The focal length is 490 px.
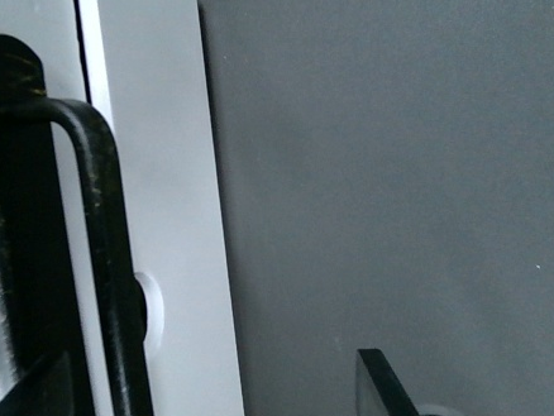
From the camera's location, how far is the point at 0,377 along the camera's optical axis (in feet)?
0.469

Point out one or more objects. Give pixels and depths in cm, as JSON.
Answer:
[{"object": "black bar handle", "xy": [96, 268], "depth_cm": 14.5}]

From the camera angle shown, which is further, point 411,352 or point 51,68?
point 411,352

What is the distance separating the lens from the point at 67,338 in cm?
16.8

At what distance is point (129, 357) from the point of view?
0.152 metres

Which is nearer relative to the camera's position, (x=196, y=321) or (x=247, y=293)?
(x=196, y=321)

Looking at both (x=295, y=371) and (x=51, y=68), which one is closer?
(x=51, y=68)

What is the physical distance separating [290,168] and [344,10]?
0.093 meters

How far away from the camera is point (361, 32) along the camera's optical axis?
27.0cm

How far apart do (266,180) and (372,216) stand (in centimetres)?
6.6

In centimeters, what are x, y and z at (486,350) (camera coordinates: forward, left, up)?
(27.9, -11.5, -7.9)

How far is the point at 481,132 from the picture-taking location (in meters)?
0.262

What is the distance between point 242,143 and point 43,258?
16.0 centimetres

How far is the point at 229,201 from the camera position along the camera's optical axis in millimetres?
304

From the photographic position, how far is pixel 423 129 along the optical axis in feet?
0.883

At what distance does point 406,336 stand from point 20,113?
235 millimetres

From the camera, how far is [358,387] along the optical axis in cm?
14.9

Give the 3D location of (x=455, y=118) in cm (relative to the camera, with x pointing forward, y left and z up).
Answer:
(26.4, -9.4, 4.8)
